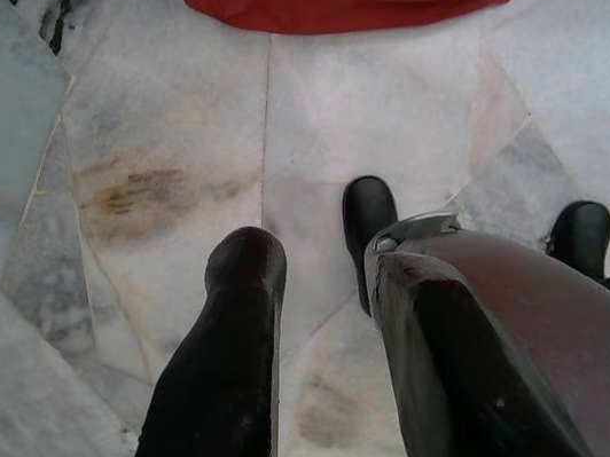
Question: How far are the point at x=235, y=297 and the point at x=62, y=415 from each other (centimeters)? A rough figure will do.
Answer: 74 cm

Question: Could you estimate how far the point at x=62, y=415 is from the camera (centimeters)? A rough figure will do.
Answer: 67 cm

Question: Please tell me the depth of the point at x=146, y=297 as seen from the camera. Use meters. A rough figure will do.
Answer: 0.63 m

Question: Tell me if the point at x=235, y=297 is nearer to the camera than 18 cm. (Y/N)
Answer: Y

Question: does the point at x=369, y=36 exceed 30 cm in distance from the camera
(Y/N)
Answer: Y

